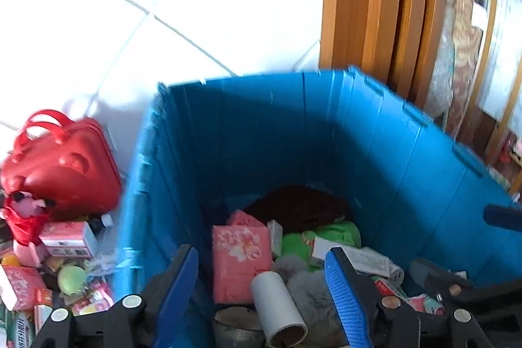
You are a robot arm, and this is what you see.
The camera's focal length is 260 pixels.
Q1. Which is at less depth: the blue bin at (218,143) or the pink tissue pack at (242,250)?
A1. the pink tissue pack

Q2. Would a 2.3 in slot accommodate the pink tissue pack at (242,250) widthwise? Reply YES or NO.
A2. NO

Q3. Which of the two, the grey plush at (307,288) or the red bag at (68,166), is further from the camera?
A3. the red bag

